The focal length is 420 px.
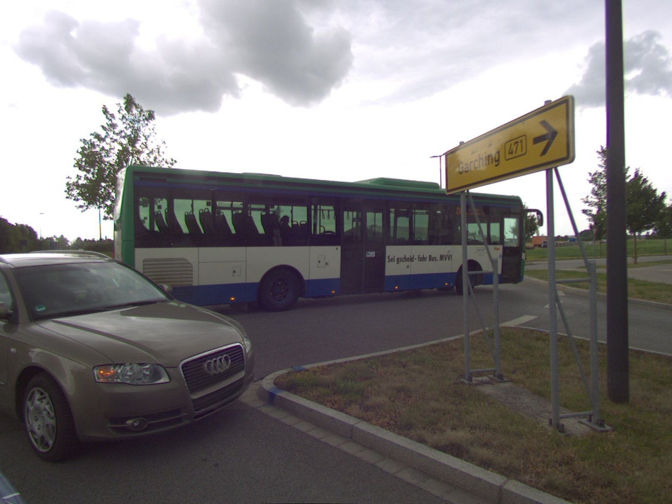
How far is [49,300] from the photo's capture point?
16.5ft

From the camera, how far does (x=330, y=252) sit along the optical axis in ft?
31.9

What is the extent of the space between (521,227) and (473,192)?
2257mm

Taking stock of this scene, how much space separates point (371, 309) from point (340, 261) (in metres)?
1.27

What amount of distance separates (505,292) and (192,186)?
996 cm

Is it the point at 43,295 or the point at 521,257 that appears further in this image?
the point at 521,257

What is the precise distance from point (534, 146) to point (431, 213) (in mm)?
1265

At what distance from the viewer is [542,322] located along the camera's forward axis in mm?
8115

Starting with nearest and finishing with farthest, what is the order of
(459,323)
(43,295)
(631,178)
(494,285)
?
(631,178) → (43,295) → (459,323) → (494,285)

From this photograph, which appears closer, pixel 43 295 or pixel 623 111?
pixel 623 111

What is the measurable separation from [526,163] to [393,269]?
24.2ft

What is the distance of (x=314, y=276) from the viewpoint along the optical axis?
9.56 metres

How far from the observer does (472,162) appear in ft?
13.8

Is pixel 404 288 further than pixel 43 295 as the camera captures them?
Yes

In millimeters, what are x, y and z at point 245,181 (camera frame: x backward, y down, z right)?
(-8703, -1441, -1919)

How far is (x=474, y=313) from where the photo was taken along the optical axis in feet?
29.6

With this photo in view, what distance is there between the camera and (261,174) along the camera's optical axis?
30.3 feet

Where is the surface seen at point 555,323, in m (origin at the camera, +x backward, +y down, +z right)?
(-7.91, 1.27, 3.97)

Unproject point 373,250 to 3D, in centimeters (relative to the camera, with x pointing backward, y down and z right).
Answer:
(-1029, -3, 89)

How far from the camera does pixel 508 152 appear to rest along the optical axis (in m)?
3.64

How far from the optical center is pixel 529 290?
45.3ft

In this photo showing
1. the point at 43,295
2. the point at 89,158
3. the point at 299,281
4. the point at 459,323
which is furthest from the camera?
the point at 89,158

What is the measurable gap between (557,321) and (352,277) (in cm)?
431
